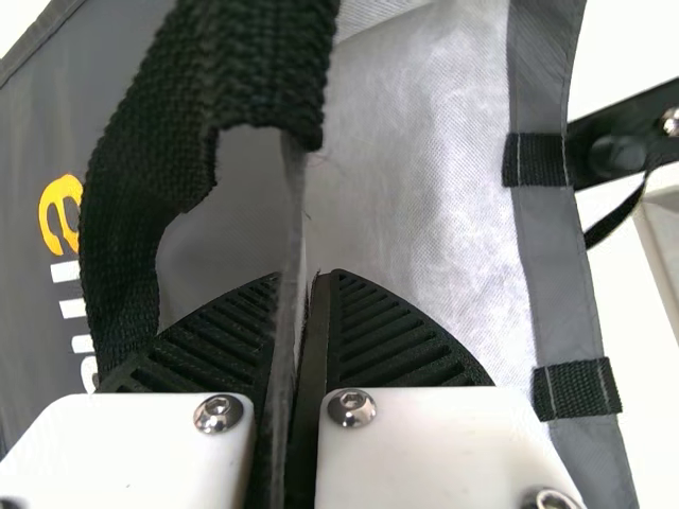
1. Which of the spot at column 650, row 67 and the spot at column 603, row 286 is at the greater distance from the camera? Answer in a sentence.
Comparing how far the spot at column 650, row 67 and the spot at column 603, row 286 are from the camera, the farther is the spot at column 603, row 286.
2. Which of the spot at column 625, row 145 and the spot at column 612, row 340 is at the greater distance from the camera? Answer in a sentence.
Comparing how far the spot at column 625, row 145 and the spot at column 612, row 340 are from the camera, the farther is the spot at column 612, row 340.
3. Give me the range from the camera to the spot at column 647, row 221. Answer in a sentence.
From the lens, the spot at column 647, row 221 is about 13.8 inches away.
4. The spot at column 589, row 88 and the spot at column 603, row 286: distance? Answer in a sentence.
The 3D distance between the spot at column 589, row 88 and the spot at column 603, row 286 comes to 7.1 inches.
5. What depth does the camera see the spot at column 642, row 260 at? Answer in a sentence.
The camera is separated from the spot at column 642, row 260 by 14.4 inches.
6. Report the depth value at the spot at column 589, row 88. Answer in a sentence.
Measured from the camera, the spot at column 589, row 88 is 13.7 inches away.
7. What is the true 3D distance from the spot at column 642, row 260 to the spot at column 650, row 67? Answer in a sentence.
The distance of the spot at column 642, row 260 from the spot at column 650, row 67 is about 6.3 inches.
